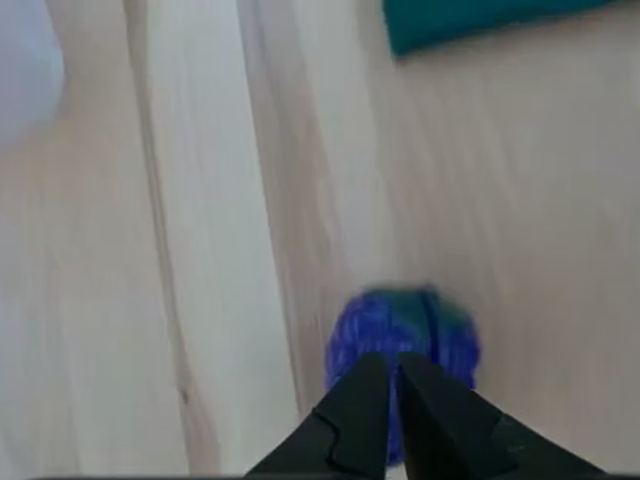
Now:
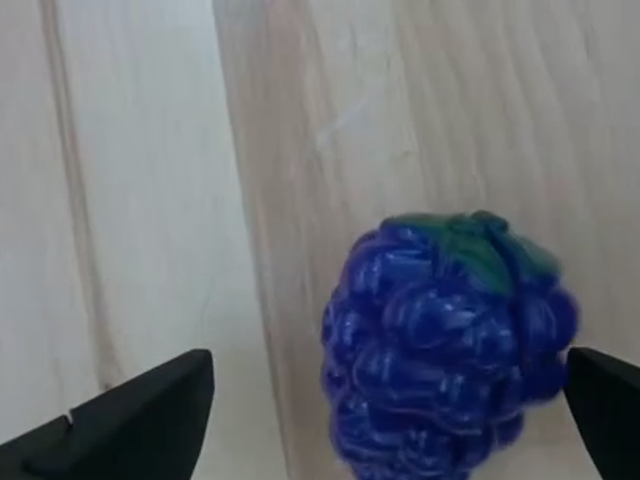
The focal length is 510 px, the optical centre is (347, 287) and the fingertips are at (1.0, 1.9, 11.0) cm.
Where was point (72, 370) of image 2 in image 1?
[161, 383]
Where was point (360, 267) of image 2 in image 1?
[346, 318]
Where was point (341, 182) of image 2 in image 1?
[342, 257]
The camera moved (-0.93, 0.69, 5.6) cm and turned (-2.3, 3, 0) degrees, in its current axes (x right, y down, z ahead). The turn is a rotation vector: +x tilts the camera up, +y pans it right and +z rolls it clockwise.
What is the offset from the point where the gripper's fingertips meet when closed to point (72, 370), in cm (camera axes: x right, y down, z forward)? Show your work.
Match in image 1: (161, 383)
Lens distortion: small
Corrected for the turn = (161, 383) rotated by (2.3, -3, 0) degrees = (132, 364)
Shift in x = 132 - 72 = 60 px
Pixels from centre = 132 - 347 = -215 px
Depth = (focal length · move right - pixels from centre · move ahead) / shift = (510 · (-0.93) - (-215) · 5.6) / 60 = (-474.3 - (-1204)) / 60 = 729.7 / 60 = 12.2 cm
Right of the camera = (x - centre x) · depth / focal length = (72 - 347) · 12.2 / 510 = -6.6 cm
Down from the camera = (y - centre y) · depth / focal length = (370 - 287) · 12.2 / 510 = 2.0 cm
From the fingertips = (right, down, depth) - fingertips = (-6.6, 2.0, 12.2) - (1.0, 1.9, 11.0) = (-7.6, 0.1, 1.2) cm
Would closing now pinch that exact spot? no
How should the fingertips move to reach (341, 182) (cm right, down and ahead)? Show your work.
Match in image 1: (342, 257)
Lens distortion: small
Corrected for the turn = (342, 257) rotated by (2.3, -3, 0) degrees = (315, 236)
Shift in y = 236 - 182 = 54 px
Pixels from centre = 236 - 287 = -51 px
Depth = (focal length · move down - pixels from centre · move ahead) / shift = (510 · 0.69 - (-51) · 5.6) / 54 = (351.9 - (-285.6)) / 54 = 637.5 / 54 = 11.8 cm
Right of the camera = (x - centre x) · depth / focal length = (341 - 347) · 11.8 / 510 = -0.1 cm
Down from the camera = (y - centre y) · depth / focal length = (182 - 287) · 11.8 / 510 = -2.4 cm
From the fingertips = (right, down, depth) - fingertips = (-0.1, -2.4, 11.8) - (1.0, 1.9, 11.0) = (-1.1, -4.3, 0.8) cm
Would closing now pinch that exact spot? no
